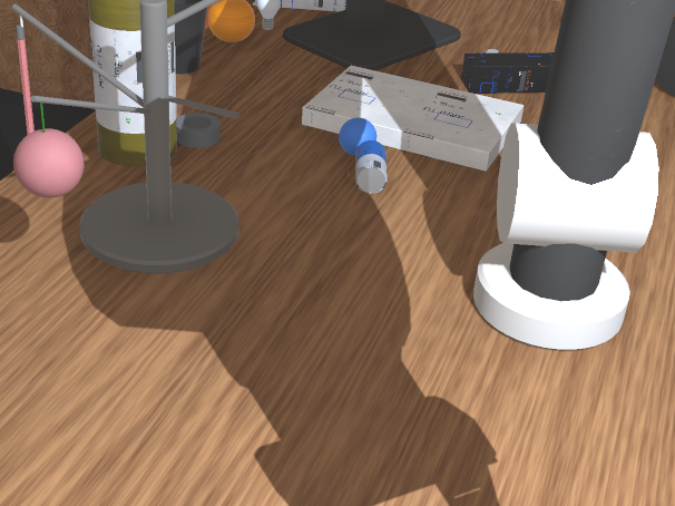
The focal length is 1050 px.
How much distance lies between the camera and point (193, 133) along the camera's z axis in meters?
1.175

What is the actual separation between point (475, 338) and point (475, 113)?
1.351 ft

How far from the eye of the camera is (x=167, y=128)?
38.05 inches

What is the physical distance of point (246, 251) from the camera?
1.012 m

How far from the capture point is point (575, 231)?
0.866 meters

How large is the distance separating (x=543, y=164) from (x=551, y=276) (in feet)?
0.356

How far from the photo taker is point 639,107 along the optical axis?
32.09 inches

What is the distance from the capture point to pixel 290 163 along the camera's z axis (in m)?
1.168

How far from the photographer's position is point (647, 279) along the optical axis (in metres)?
1.018

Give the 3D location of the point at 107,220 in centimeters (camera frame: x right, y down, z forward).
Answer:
(-22.5, -3.2, 101.7)

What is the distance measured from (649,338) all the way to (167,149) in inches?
18.50

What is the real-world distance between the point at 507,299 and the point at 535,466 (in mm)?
171

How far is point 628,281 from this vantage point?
101.3 centimetres

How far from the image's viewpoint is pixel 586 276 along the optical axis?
90.7cm

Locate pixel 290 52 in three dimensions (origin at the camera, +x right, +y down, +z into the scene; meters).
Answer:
(-0.065, -0.273, 1.434)

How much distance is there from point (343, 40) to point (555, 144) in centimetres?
67.0

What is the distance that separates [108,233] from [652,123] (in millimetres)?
703

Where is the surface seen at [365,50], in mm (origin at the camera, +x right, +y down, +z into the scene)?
(38, -275, 1431)
